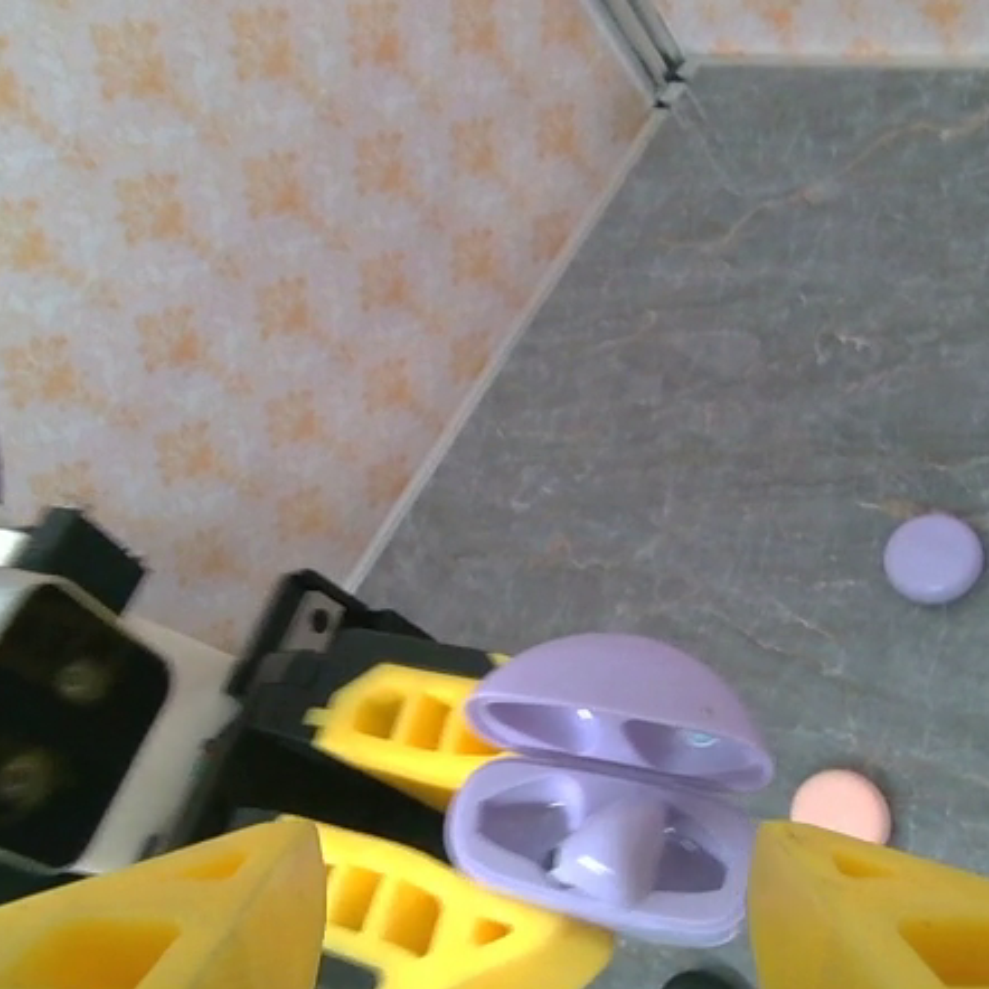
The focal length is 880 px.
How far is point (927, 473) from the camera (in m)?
0.503
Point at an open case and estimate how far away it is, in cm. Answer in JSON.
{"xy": [616, 835], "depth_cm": 12.5}
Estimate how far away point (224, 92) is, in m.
0.631
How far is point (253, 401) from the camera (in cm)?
73.4
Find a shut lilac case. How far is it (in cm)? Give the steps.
Location: (934, 560)
Opposite edges: (899, 592), (967, 524)
Size in pixels = √((967 − 899)² + (592 − 524)²) = 96 px
Actual size ≈ 5.0 cm
Distance = focal length × actual size ÷ size in pixels = 880 × 5.0 ÷ 96 = 45.8 cm
